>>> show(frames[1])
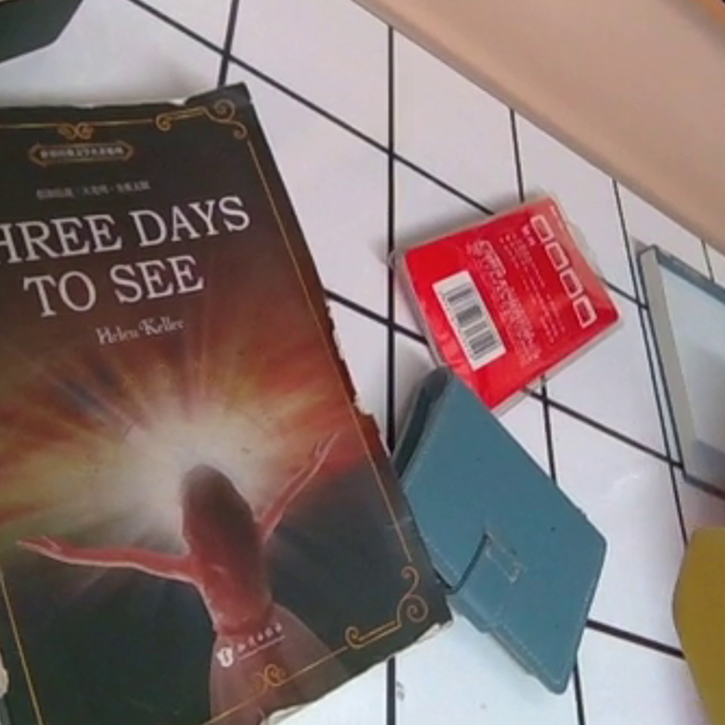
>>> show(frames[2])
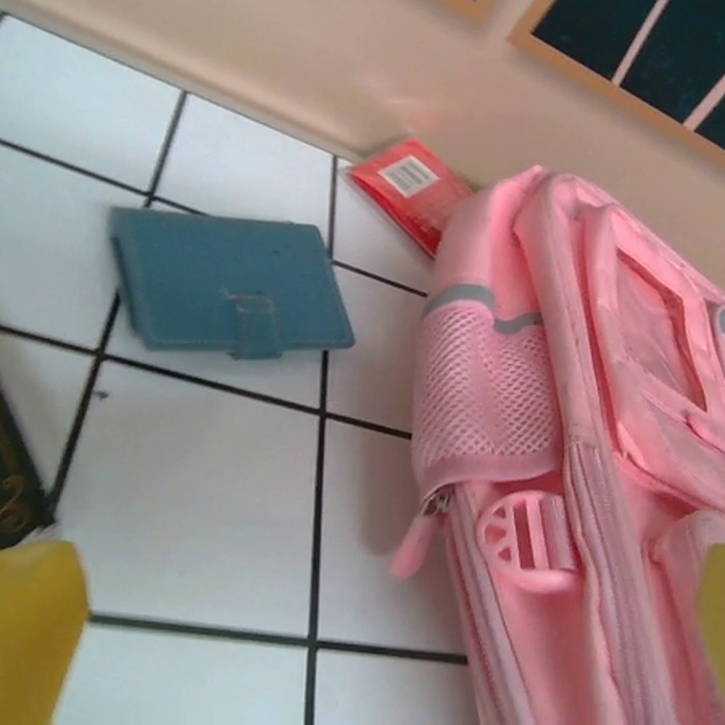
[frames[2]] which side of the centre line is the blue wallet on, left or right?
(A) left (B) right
(A)

